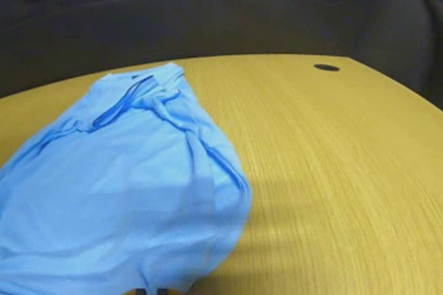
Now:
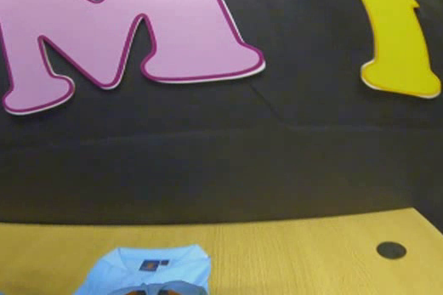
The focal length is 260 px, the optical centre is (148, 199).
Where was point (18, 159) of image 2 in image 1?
[26, 31]
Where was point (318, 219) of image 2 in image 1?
[263, 56]
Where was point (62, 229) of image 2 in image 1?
[59, 82]
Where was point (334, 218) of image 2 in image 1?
[277, 56]
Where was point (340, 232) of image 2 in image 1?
[282, 62]
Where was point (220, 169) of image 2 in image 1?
[178, 16]
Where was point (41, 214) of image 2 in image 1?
[41, 74]
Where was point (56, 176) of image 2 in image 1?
[57, 36]
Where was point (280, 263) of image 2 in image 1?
[233, 69]
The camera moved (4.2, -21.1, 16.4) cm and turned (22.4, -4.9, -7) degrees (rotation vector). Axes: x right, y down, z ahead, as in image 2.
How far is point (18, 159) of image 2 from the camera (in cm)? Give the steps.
In image 1: (26, 31)
Lens distortion: too large to triangulate
Estimated depth ≈ 44.3 cm
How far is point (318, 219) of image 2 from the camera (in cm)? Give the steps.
In image 1: (263, 56)
Lens distortion: too large to triangulate
Estimated depth ≈ 43.9 cm
